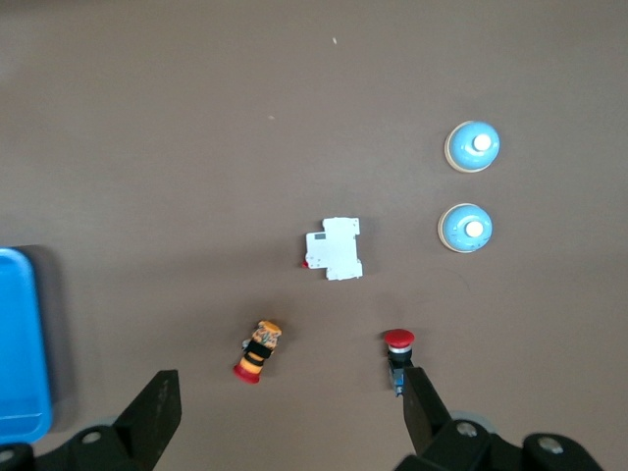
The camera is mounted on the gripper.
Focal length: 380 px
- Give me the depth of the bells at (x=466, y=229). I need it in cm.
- Around 46.2 centimetres.
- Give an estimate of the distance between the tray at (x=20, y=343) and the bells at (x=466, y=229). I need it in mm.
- Looks like 616 millimetres.
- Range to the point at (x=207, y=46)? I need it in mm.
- Maybe 490 millimetres.
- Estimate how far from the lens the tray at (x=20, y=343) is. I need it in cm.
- 51.9 centimetres from the camera.
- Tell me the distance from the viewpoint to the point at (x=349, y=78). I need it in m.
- Around 0.490 metres.
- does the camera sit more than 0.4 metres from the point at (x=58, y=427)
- yes
